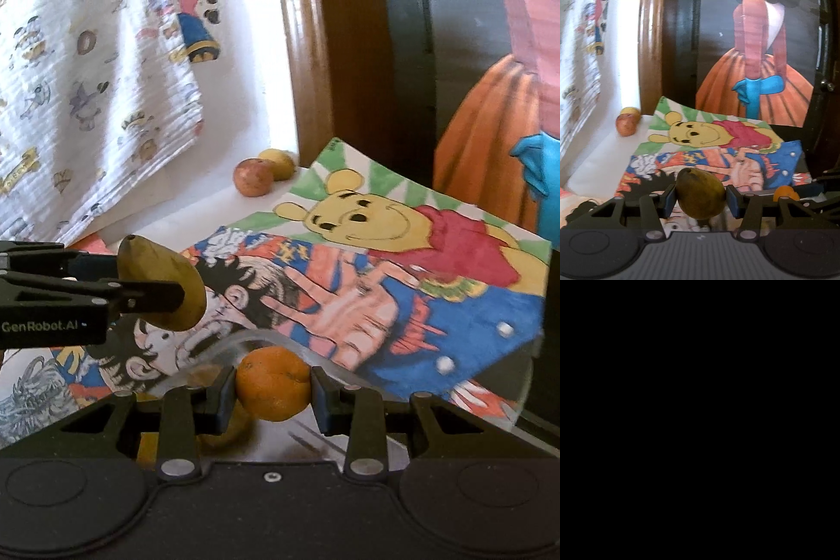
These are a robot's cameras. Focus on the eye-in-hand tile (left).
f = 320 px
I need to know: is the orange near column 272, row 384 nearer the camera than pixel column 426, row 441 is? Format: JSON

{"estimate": false}

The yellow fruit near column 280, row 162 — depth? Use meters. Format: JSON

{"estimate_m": 0.520}

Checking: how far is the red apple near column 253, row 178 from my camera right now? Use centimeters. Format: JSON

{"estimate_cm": 47.8}

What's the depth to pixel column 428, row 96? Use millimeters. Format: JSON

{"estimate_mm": 510}

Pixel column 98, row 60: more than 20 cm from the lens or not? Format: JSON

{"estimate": true}

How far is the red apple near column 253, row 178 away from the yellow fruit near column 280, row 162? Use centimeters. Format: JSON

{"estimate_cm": 7.2}

